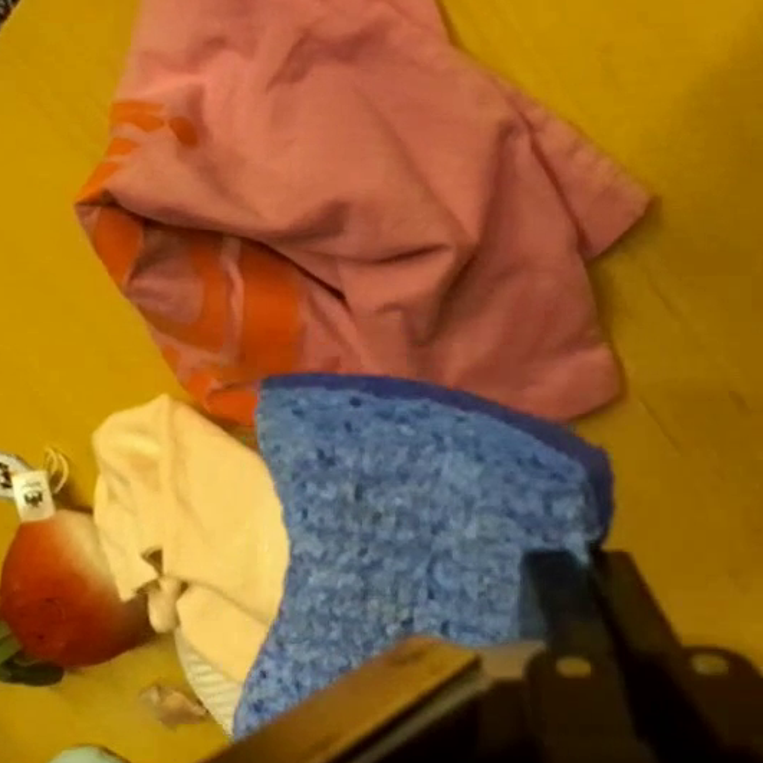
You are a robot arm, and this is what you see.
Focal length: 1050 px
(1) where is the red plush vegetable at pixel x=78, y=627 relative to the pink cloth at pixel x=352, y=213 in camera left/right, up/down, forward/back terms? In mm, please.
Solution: 150mm left, 155mm down, 194mm forward
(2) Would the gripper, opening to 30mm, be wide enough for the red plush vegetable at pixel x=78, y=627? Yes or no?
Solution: no
